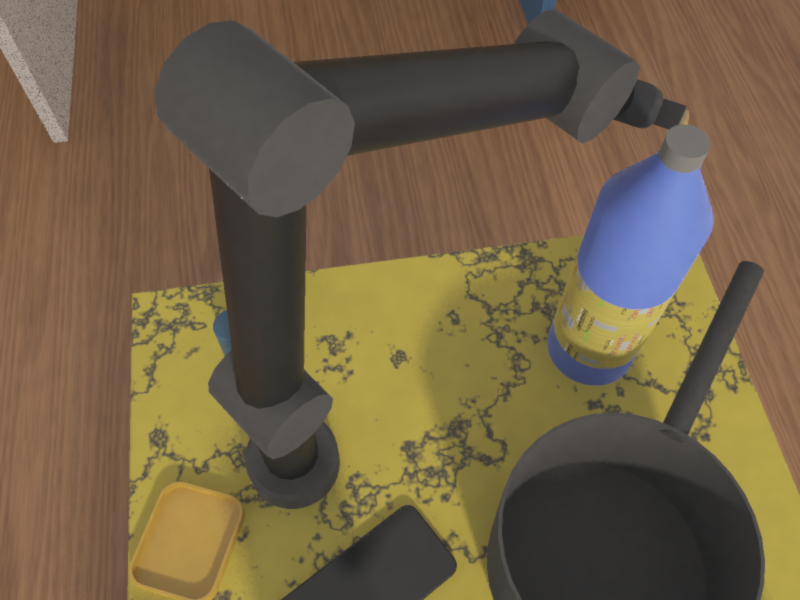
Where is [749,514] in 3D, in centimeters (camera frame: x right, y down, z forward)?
(26.9, 16.5, 60.5)

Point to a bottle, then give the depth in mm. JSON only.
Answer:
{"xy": [632, 259], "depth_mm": 591}

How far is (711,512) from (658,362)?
0.176 metres

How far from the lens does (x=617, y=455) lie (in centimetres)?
71.2

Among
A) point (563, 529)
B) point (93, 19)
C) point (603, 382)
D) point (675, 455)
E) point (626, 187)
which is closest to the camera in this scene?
point (626, 187)

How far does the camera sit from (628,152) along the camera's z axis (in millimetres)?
1863

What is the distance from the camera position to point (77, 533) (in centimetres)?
141.3

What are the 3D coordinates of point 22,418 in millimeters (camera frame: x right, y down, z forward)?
(-732, 230, 1522)

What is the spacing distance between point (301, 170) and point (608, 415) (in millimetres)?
384

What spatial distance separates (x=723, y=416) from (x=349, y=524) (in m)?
0.376

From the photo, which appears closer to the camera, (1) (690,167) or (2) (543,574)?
(1) (690,167)

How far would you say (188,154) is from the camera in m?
1.854

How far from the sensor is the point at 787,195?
1.801 m

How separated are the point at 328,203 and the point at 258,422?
126.2 cm

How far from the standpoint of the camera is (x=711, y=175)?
6.002 feet

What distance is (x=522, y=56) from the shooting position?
18.93 inches

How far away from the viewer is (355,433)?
75.6 cm

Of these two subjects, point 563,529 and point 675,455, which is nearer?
point 675,455
